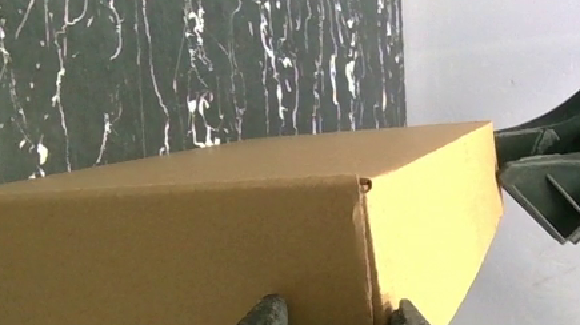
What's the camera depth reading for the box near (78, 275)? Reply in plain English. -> Along the camera's viewing axis, the box near (78, 275) is 170 mm out.
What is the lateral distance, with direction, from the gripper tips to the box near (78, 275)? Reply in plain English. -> Measured left/right from the fingertips, the box near (78, 275) sits 76 mm left.
